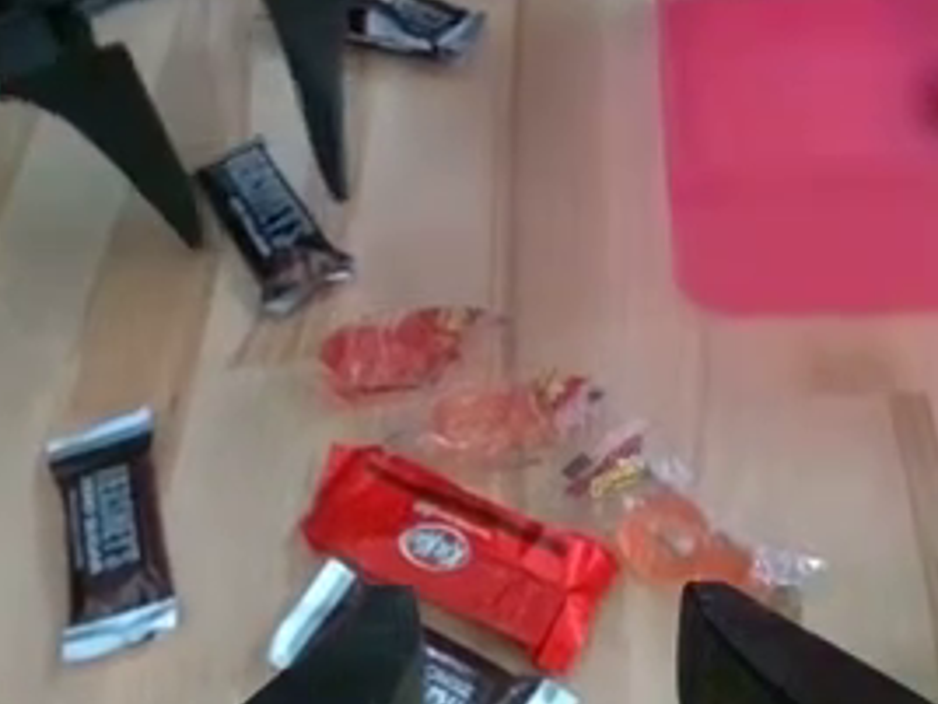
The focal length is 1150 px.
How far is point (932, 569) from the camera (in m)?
0.295
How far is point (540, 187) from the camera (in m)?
0.391
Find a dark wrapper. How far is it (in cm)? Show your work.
Location: (99, 460)
Endpoints: (68, 539), (159, 531)
Size in the image = √((159 − 68)² + (539 − 531)²) = 91 px
Physical size ≈ 2.6 cm
Distance from the camera = focal length × physical size / size in the image = 1150 × 2.6 / 91 = 32.9 cm
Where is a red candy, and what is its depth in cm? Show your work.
Location: (519, 576)
Endpoints: (430, 602), (482, 498)
Size in the image = √((482 − 430)² + (602 − 498)²) = 116 px
Physical size ≈ 3.0 cm
Distance from the camera = focal length × physical size / size in the image = 1150 × 3.0 / 116 = 29.7 cm
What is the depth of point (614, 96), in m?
0.415
